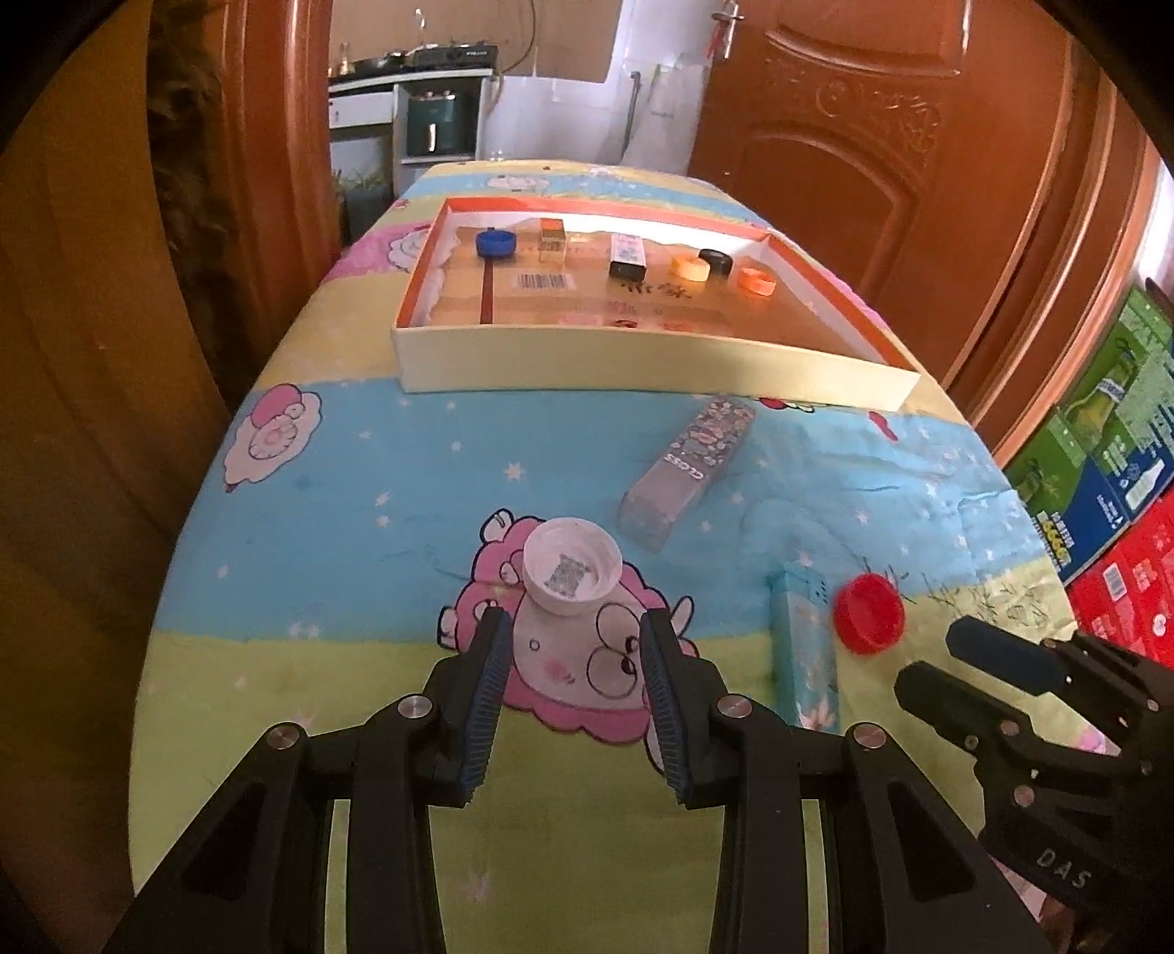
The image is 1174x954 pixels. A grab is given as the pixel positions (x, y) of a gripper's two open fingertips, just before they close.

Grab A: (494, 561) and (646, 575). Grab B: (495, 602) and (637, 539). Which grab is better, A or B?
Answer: A

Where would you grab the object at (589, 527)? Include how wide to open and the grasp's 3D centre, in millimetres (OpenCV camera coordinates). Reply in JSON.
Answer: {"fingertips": [[490, 550], [651, 587]], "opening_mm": 53, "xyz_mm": [-3, 22, 143]}

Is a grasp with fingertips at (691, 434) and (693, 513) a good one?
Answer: No

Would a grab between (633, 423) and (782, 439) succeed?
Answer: Yes

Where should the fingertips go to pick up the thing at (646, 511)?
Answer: [[649, 442], [737, 500]]

